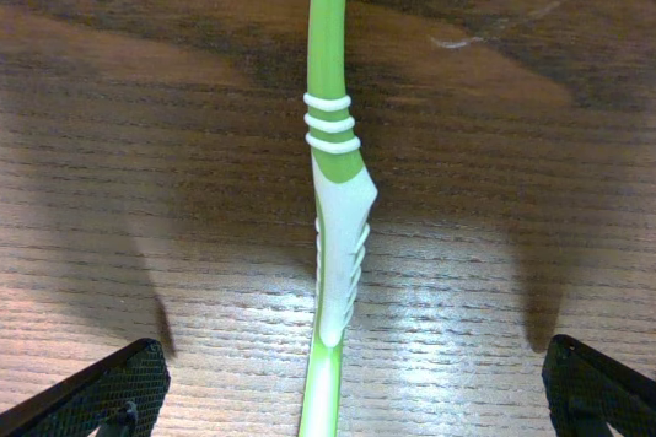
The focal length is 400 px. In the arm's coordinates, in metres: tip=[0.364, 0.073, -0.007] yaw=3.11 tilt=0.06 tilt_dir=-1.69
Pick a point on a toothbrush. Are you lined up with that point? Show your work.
Toothbrush: pixel (347, 192)
Going straight down, the gripper lands at: (341, 355)
Offset right in the picture ≈ 0.001 m
Offset up in the picture ≈ 0.044 m
Picture right, in the arm's axes = (cos(yaw), sin(yaw)) = (cos(3.11), sin(3.11)) = (-1.000, 0.032)
Picture up, in the arm's axes = (-sin(yaw), cos(yaw)) = (-0.032, -1.000)
Move = offset right · picture right + offset up · picture up = 0.001 · (-1.000, 0.032) + 0.044 · (-0.032, -1.000) = (-0.002, -0.044) m
New position = tip + move = (0.364, 0.073) + (-0.002, -0.044) = (0.362, 0.029) m
Distance to move = √((-0.002)² + (-0.044)²) = 0.044 m
Lined up (within 0.02 m)? 0.044 ≥ 0.02, so no
